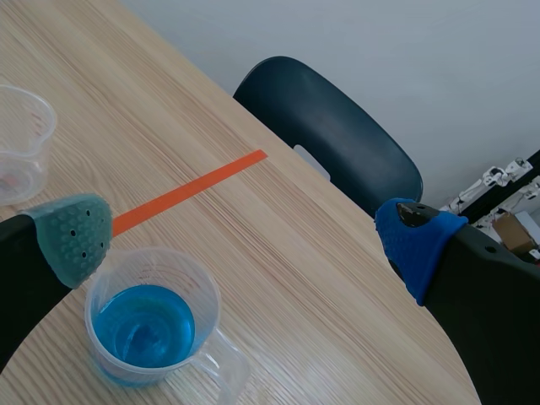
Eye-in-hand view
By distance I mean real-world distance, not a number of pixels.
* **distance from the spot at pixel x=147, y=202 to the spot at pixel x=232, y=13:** 0.813 metres
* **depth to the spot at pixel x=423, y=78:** 1.254 metres
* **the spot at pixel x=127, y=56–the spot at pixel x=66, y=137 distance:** 0.240 metres
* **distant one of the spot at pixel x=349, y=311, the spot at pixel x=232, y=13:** The spot at pixel x=232, y=13
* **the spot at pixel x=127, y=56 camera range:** 0.571 metres
